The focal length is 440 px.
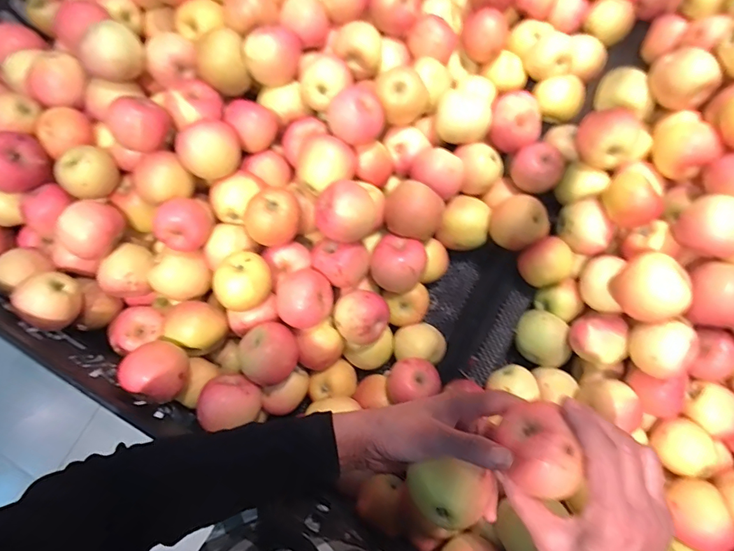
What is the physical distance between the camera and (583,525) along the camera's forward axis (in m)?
0.282

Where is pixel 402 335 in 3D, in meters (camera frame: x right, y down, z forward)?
(0.044, 0.074, 0.546)

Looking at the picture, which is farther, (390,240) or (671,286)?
(390,240)

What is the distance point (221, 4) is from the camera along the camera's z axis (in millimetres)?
548

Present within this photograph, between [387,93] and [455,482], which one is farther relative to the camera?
[387,93]

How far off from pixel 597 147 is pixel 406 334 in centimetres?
30.8

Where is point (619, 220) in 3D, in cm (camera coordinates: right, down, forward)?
(28.2, -6.2, 49.4)

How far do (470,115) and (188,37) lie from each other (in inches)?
14.36

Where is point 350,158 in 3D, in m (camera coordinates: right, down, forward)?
(-0.019, -0.134, 0.508)

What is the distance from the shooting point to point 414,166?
549mm

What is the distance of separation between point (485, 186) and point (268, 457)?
0.408m

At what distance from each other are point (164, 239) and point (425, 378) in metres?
0.322

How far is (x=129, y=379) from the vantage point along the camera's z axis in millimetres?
439

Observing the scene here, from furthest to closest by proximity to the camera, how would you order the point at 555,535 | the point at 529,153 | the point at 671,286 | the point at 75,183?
the point at 529,153 → the point at 75,183 → the point at 671,286 → the point at 555,535

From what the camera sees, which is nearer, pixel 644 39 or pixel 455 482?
pixel 455 482

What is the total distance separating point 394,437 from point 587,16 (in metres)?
0.637

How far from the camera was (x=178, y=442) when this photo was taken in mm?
355

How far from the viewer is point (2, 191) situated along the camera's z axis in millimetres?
519

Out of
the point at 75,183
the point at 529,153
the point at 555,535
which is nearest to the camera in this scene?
the point at 555,535

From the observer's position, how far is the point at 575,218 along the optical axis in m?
0.520

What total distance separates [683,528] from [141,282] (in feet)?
2.071

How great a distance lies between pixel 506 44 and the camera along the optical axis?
62.5 cm

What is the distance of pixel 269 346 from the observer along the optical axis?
0.461m
